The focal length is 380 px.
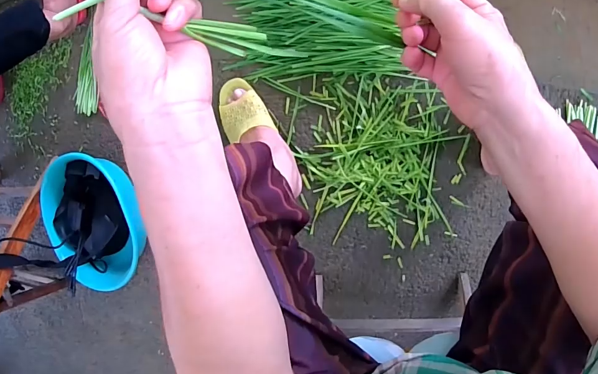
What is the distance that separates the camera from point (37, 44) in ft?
2.03

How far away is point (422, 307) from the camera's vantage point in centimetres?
79.7

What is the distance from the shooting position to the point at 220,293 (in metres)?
0.23

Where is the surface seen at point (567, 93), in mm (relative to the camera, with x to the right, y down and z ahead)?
(552, -199, 636)

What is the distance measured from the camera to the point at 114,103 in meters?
0.19

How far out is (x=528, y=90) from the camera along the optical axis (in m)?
0.20

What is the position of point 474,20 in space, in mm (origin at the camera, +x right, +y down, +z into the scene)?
(108, -106, 206)

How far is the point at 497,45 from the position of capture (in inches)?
8.07

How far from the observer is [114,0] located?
184 millimetres

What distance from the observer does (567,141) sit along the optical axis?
20.3 centimetres

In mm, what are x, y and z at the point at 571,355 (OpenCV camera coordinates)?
(251, 165, 269)

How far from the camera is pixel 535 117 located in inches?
8.03
